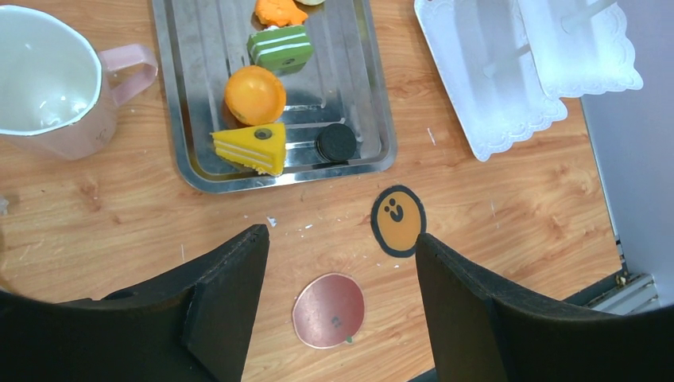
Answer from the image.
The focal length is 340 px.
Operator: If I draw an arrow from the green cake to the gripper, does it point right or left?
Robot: right
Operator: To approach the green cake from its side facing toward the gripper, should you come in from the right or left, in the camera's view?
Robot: right
